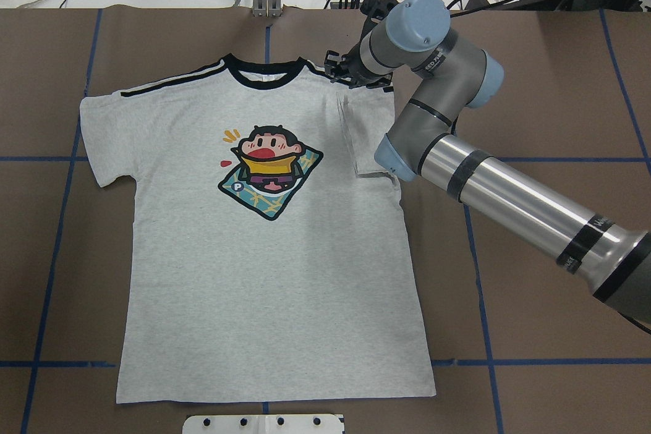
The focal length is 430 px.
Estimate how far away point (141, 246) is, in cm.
82.6
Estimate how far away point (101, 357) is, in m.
0.759
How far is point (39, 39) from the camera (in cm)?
100.1
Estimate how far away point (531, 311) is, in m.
0.794
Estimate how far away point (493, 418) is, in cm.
73.1
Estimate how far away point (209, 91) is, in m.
0.947
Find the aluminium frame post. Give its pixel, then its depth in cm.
(266, 2), 99.1 cm
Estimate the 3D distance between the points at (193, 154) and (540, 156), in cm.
72.4
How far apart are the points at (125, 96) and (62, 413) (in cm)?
62.6
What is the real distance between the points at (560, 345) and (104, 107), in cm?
100.7
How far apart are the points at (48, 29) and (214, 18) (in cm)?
39.0
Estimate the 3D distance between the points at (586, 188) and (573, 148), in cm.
9.1
